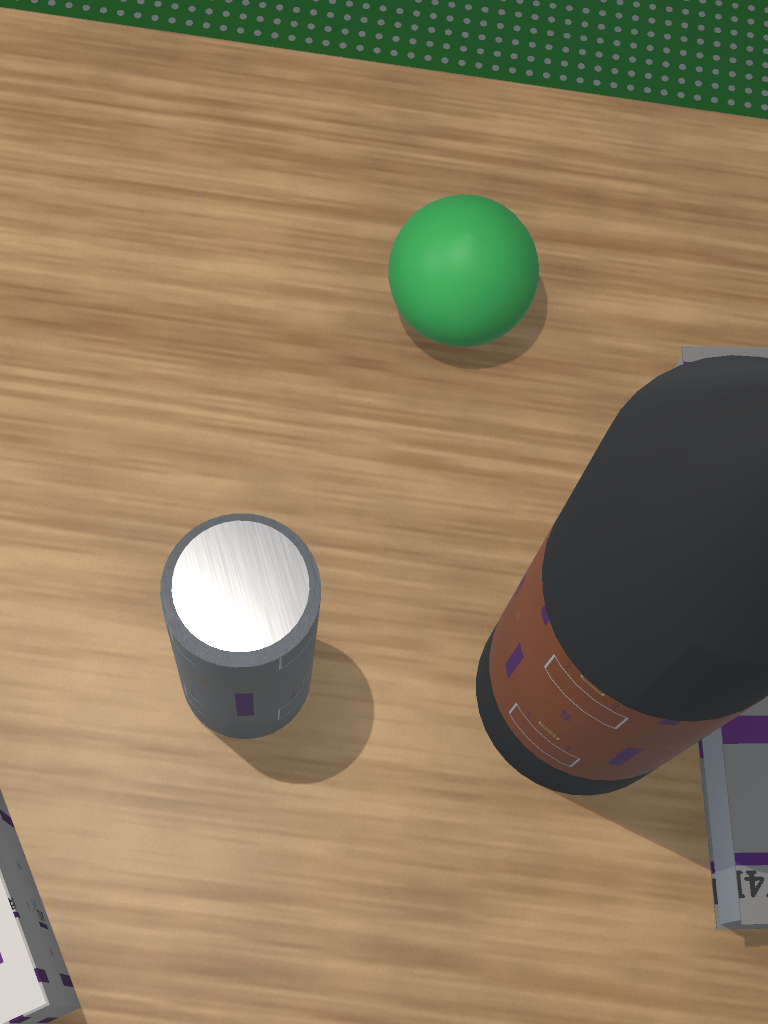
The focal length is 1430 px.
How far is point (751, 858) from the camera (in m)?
0.55
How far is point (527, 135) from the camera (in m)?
0.69
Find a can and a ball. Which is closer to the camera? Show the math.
Can: pixel (242, 622), depth ≈ 46.6 cm
Ball: pixel (463, 270), depth ≈ 59.7 cm
Compare the depths: 46.6 < 59.7
Closer to the camera: can
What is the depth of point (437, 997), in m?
0.56
